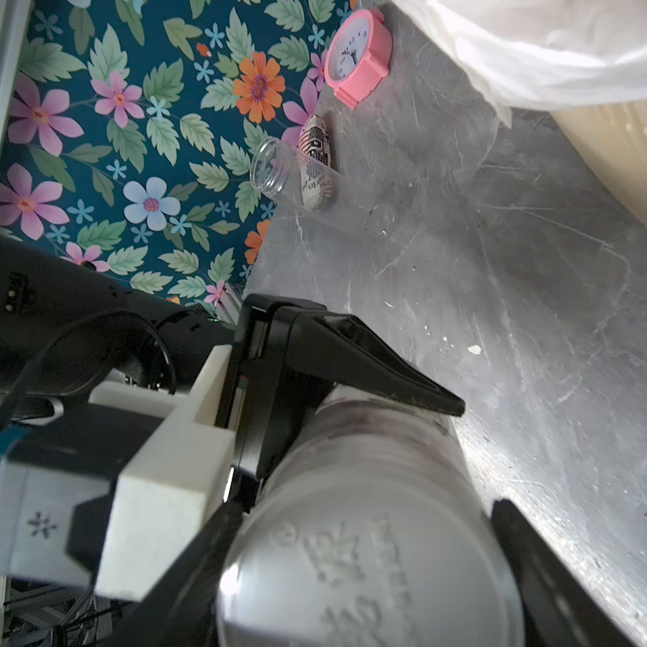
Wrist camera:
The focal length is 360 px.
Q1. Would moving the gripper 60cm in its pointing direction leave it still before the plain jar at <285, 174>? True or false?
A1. False

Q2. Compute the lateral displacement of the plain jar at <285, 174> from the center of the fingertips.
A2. Left by 7.2cm

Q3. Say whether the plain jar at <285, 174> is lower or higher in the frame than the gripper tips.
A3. Higher

